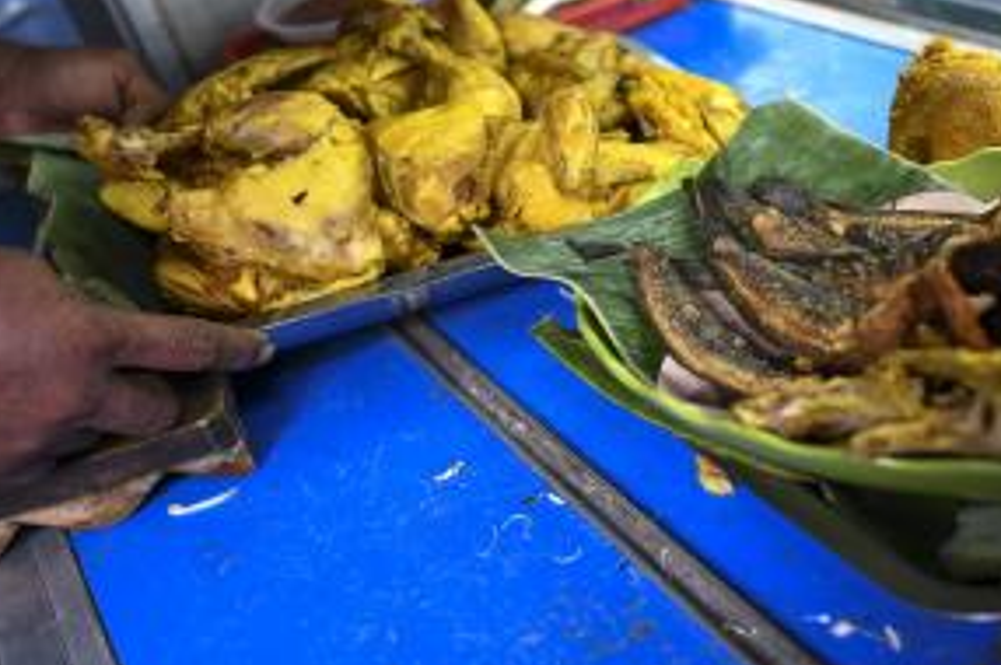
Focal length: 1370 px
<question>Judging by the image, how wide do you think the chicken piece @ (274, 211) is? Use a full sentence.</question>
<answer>A gripper closing on the chicken piece @ (274, 211) needs an opening of about 11.0 centimetres.</answer>
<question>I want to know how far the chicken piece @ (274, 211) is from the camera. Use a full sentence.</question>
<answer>From where the picture was taken, the chicken piece @ (274, 211) is about 71.0 centimetres away.</answer>
